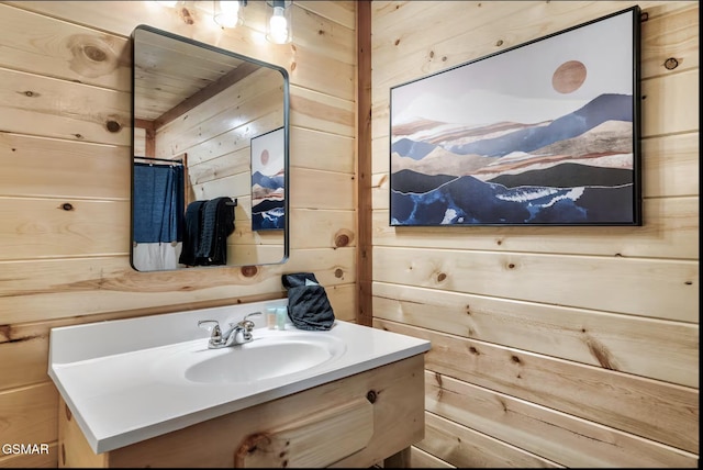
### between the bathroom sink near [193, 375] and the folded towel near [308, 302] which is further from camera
The folded towel.

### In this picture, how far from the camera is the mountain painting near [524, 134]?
1.42 metres.

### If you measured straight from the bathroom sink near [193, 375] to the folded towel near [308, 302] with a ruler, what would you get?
0.43 metres.

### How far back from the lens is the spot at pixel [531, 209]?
1.41 metres.

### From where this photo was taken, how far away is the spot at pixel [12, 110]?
1.23 metres.

